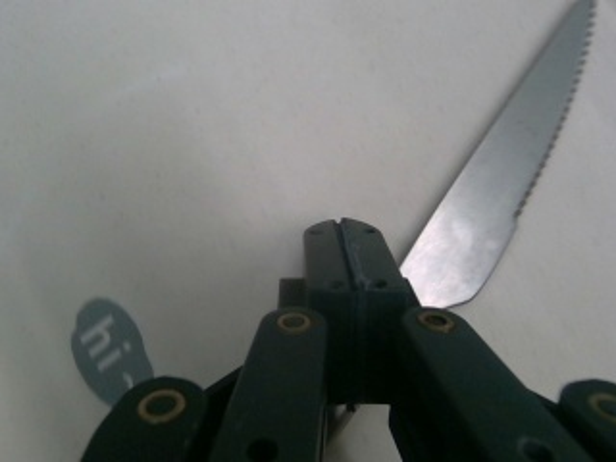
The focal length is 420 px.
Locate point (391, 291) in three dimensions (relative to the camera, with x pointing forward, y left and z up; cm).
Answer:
(7.7, -1.5, -1.1)

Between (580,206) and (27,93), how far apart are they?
0.16m

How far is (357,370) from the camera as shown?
0.08m

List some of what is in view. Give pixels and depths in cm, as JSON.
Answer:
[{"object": "table knife", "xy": [493, 191], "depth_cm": 11.6}]

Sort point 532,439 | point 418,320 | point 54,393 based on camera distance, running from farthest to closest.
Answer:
point 54,393 → point 418,320 → point 532,439

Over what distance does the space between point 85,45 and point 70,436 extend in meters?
0.11

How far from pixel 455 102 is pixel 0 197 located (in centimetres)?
13.4

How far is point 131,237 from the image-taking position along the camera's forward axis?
11.5cm

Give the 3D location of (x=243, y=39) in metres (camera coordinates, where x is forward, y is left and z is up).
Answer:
(0.126, 0.020, 0.058)

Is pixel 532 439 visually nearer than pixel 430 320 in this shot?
Yes

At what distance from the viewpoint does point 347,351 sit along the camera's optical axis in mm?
77

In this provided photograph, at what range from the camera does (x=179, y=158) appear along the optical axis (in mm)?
119

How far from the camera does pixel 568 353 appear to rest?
107 millimetres

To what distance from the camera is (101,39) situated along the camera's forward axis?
5.01 inches

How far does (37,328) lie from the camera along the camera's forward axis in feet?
0.36

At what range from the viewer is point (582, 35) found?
124 mm

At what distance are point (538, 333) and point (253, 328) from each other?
74 millimetres

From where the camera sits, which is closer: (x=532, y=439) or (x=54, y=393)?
(x=532, y=439)
